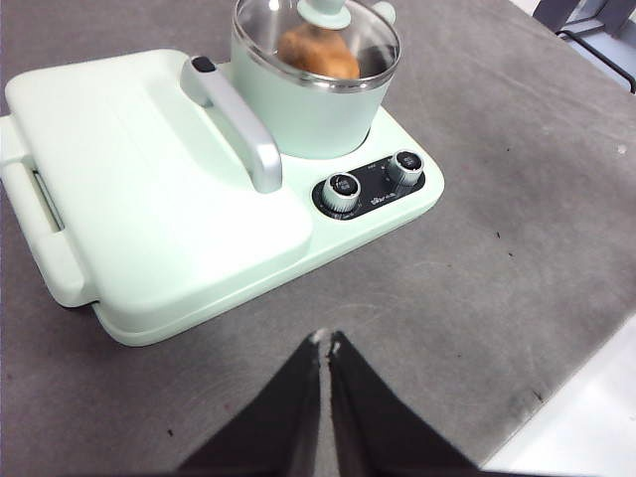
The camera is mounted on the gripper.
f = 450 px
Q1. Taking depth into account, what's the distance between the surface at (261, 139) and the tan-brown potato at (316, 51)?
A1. ~119 mm

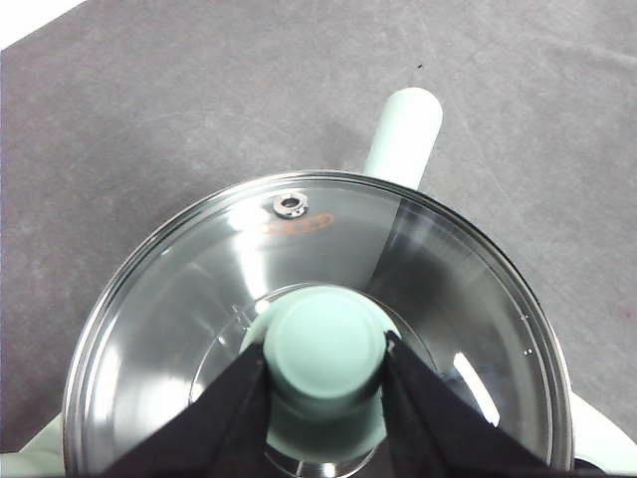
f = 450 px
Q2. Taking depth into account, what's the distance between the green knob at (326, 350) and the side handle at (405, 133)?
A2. ~145 mm

